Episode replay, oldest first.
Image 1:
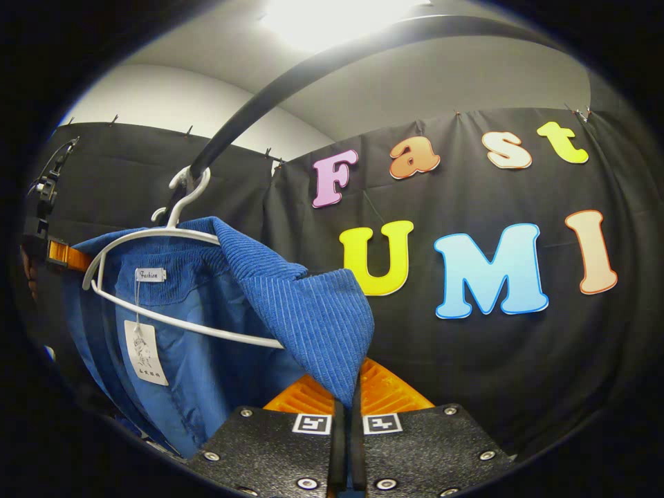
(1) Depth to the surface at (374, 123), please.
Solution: around 232.5 cm
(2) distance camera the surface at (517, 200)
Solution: around 53.7 cm
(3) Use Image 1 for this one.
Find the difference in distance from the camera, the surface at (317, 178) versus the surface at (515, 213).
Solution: around 59.2 cm
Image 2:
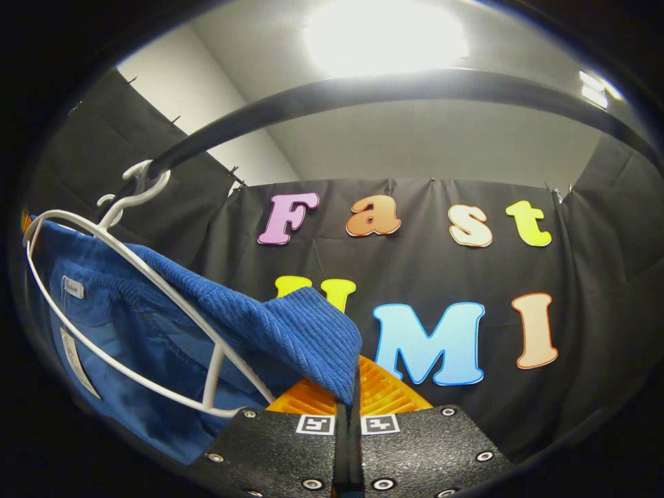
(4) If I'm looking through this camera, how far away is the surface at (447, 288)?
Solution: around 65.9 cm
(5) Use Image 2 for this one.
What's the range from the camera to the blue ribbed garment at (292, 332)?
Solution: around 10.8 cm
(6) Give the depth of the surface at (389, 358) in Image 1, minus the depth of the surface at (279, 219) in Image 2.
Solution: -40.0 cm
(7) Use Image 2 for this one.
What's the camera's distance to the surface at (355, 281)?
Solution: around 78.5 cm
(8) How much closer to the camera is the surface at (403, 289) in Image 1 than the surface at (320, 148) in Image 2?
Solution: 172.6 cm
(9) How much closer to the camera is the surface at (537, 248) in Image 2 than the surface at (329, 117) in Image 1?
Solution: 174.2 cm
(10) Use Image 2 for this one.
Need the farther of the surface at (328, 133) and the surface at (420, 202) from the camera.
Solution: the surface at (328, 133)
